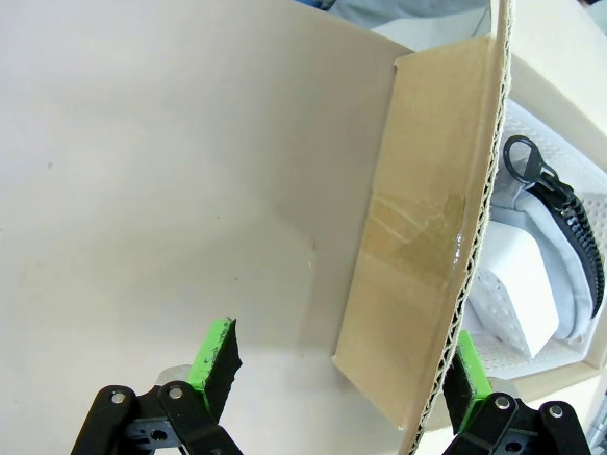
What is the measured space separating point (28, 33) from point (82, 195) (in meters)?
0.127

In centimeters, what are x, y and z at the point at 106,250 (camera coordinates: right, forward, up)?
(-12.7, 22.0, -1.3)

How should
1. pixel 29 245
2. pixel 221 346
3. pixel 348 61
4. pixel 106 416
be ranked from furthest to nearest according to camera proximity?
pixel 348 61 → pixel 29 245 → pixel 221 346 → pixel 106 416

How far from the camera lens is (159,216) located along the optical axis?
232 millimetres

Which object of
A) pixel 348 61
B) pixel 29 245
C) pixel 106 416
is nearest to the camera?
pixel 106 416

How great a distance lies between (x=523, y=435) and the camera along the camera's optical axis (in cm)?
8.0

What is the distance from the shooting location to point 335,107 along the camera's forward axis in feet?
0.901

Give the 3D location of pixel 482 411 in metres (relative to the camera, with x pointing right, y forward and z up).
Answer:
(0.048, 0.084, -0.049)

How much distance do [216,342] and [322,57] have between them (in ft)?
0.743

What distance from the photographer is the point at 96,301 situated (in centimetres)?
21.8

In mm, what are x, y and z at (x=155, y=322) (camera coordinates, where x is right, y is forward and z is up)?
(-100, 235, -62)

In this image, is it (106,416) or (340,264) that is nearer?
(106,416)

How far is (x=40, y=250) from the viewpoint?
0.201m

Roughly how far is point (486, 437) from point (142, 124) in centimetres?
24.2

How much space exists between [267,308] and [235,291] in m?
0.027

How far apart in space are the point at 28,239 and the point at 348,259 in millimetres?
232

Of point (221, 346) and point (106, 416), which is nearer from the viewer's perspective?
point (106, 416)

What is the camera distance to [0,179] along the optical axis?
0.187 m

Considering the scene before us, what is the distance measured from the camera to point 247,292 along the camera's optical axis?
0.851 ft

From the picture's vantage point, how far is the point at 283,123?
0.260m

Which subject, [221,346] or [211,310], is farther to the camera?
[211,310]

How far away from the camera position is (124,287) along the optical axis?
22.5cm

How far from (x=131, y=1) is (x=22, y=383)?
276 millimetres
